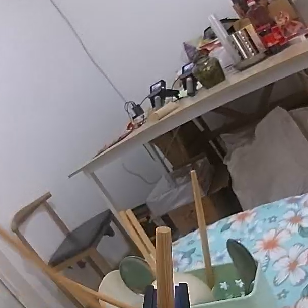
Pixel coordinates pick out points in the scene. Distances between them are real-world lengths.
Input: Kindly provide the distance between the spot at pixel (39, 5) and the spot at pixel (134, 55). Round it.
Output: I'd say 102 centimeters.
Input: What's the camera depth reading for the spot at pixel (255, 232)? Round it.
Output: Somewhere near 51 centimeters.
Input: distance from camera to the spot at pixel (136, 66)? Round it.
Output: About 250 centimeters.
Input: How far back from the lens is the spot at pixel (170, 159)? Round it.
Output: 201 centimeters.
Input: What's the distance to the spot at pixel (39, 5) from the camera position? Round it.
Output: It's 244 centimeters away.
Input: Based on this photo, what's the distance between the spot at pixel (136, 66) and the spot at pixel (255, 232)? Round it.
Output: 220 centimeters
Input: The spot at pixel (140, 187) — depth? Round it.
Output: Somewhere near 247 centimeters.
